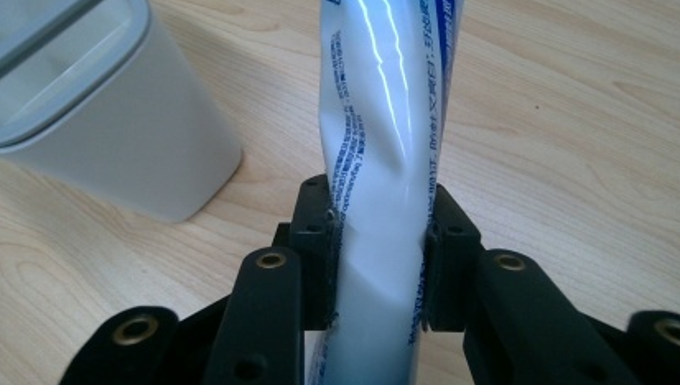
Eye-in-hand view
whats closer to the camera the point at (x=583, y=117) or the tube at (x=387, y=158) the tube at (x=387, y=158)
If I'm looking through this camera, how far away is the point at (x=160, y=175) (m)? 0.168m
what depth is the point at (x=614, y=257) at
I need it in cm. 19.0cm
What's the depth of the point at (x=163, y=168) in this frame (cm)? 16.6cm
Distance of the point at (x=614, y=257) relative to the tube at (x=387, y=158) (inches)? 7.4in
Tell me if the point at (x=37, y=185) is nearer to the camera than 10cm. no
